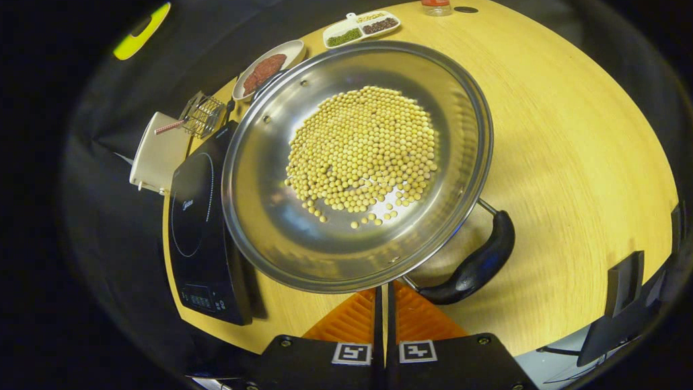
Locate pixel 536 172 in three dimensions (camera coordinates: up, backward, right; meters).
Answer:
(0.026, -0.151, 0.186)

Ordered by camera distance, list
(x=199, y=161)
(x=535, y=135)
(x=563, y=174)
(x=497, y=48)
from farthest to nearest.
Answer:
(x=199, y=161) > (x=497, y=48) > (x=535, y=135) > (x=563, y=174)

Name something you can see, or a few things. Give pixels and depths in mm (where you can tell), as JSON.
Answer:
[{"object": "pot", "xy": [358, 162], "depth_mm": 203}, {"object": "pale wood-grain table", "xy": [574, 149]}, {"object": "induction cooktop", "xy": [202, 229], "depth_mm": 263}]

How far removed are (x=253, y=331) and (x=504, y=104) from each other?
0.495 m

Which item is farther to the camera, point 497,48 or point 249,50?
point 249,50

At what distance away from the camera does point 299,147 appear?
24.1 centimetres

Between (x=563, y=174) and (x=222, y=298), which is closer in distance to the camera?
(x=563, y=174)

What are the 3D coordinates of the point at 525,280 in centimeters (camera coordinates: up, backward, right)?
(-9.1, -13.1, 15.9)

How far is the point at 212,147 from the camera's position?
0.309 m

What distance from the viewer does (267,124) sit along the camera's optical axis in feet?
0.797

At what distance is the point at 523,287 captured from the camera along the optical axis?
0.130 m

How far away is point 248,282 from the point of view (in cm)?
26.6

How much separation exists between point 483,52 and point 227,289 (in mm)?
517

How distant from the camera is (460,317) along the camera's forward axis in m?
0.151

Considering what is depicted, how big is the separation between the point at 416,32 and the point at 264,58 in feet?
1.276

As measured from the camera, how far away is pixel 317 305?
8.35 inches

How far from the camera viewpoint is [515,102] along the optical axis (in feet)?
0.572

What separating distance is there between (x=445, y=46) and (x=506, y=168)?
0.822 feet
